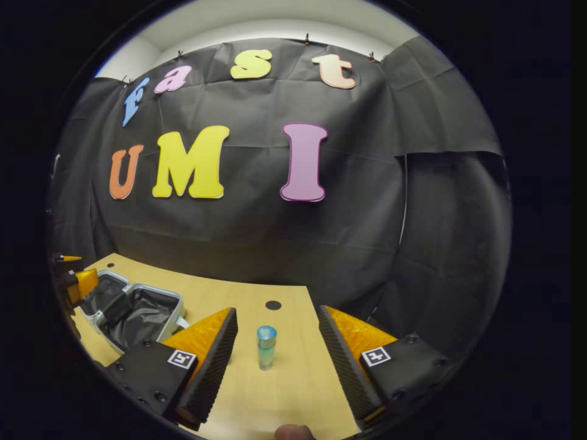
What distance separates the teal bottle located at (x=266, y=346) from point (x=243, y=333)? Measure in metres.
About 0.207m
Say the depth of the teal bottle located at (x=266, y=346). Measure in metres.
About 0.312m
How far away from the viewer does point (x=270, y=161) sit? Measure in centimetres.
About 72.2cm
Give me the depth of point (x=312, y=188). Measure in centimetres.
About 74.8cm
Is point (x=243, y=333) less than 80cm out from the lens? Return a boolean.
True
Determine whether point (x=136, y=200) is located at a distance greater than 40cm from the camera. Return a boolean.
True
